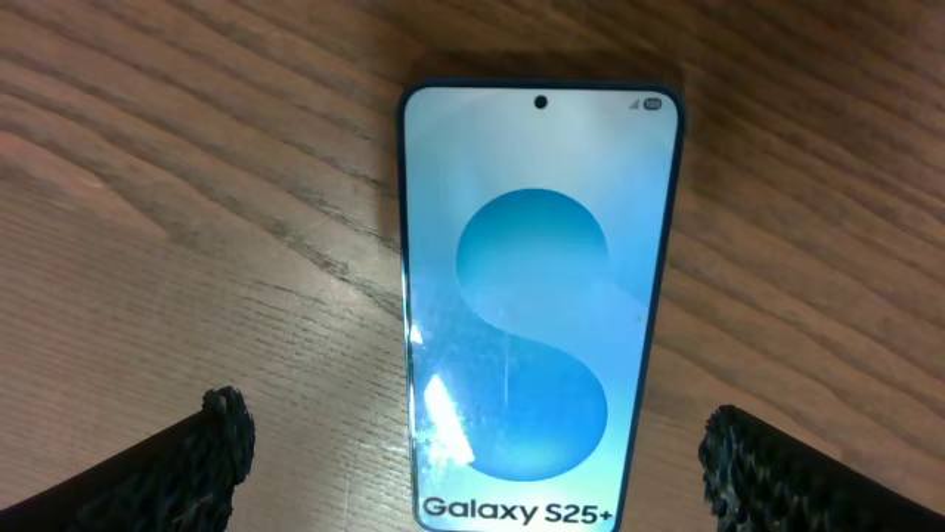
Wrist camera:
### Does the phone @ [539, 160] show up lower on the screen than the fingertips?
No.

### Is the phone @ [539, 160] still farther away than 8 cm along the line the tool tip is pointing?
no

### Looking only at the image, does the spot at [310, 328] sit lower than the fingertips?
No.

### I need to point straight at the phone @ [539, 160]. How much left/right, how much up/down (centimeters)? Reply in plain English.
1.7 cm to the right and 4.2 cm up should do it.

